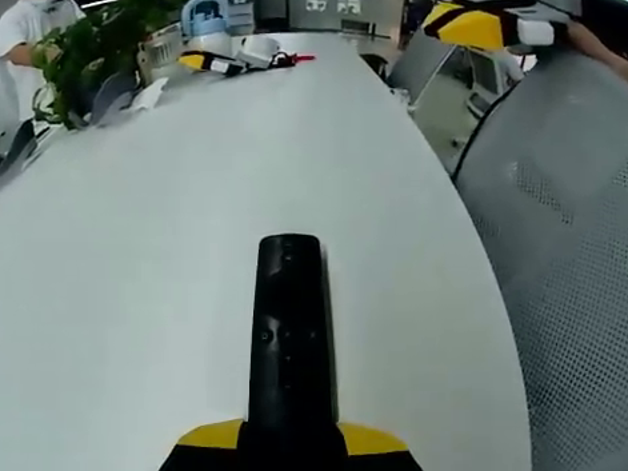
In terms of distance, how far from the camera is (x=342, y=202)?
0.220 metres

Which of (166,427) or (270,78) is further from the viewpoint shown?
(270,78)

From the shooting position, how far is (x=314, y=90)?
0.421 meters

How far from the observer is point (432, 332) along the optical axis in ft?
0.483

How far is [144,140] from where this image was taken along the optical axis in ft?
1.010

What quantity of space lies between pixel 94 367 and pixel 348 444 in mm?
152

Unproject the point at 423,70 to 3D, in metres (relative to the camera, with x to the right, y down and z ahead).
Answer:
(0.410, -0.639, 0.876)

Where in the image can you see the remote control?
(290, 367)

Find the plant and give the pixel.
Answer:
(100,54)

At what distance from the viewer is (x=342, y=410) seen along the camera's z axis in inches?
4.58

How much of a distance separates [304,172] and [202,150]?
120 mm

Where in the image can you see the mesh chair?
(614,314)

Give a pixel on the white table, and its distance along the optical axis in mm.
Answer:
[120, 286], 158 mm

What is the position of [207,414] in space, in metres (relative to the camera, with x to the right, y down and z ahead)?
(-0.052, 0.086, 0.110)

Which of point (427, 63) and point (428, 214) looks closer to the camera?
point (428, 214)

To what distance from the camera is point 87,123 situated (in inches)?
14.96

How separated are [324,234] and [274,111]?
0.764 feet

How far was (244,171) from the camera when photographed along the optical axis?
0.246 metres

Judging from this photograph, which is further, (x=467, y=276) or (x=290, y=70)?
(x=290, y=70)

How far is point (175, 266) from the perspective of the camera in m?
0.172

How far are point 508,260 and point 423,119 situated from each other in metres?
2.382
